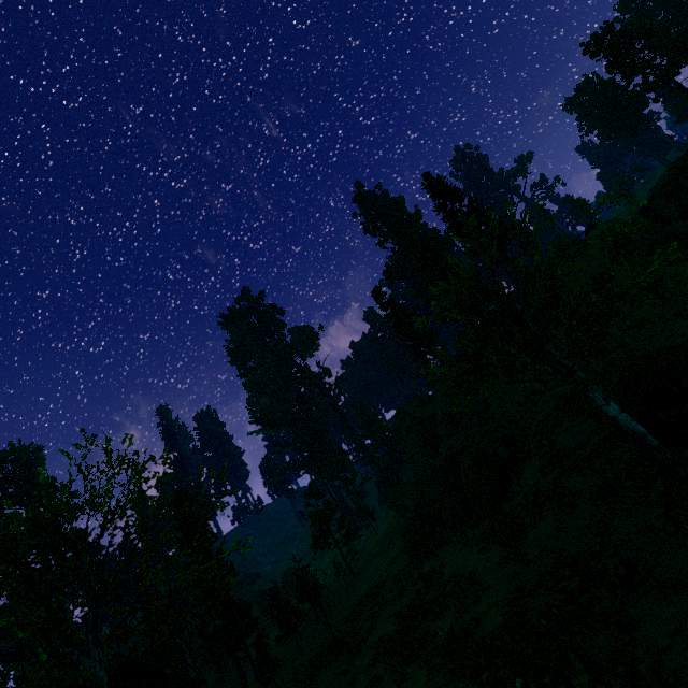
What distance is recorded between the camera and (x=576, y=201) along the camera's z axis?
78.6 meters

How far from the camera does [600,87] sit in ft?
221

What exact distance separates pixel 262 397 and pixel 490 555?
2595 inches

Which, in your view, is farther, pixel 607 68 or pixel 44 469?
pixel 607 68

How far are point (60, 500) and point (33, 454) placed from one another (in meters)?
78.1

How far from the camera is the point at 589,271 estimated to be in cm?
2508

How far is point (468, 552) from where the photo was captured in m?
20.4

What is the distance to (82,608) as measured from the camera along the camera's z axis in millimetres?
12375

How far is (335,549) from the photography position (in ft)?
228

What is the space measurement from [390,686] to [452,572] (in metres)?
7.64

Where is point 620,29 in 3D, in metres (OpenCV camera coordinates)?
(33.65, -38.22, 41.81)

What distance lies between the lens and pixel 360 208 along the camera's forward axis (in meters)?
68.2

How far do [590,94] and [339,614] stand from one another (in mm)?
99165

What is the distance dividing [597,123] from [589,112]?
2.76 metres

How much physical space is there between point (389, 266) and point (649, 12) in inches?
2883

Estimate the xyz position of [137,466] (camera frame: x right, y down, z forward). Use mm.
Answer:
(-10941, 6451, 18188)

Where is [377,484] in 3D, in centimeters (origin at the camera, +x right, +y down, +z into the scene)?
(695, 2878, 7056)

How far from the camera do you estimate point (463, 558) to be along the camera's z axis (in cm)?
2020

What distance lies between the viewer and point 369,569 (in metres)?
38.1

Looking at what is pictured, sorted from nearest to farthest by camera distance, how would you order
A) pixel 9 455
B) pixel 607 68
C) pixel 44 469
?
pixel 44 469
pixel 607 68
pixel 9 455

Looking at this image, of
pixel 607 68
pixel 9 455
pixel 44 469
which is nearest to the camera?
pixel 44 469
